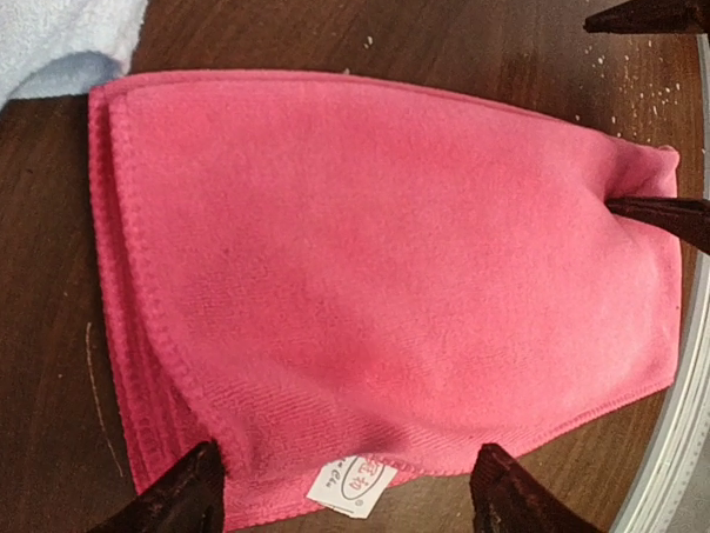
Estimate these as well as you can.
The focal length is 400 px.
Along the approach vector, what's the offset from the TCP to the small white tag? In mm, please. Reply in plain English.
The remaining forward travel before the fingers are even with the small white tag is 21 mm.

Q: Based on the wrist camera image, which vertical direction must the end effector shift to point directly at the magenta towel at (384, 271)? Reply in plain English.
To line up on the magenta towel, the camera view shows the gripper should go up.

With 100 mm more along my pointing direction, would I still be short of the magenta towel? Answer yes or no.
No.

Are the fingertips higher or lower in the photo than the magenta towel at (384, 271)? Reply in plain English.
The fingertips are lower in the photo.

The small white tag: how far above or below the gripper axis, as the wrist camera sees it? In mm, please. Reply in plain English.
In the eye-in-hand camera, the up/down gap between the gripper's aim and the small white tag is 40 mm down.

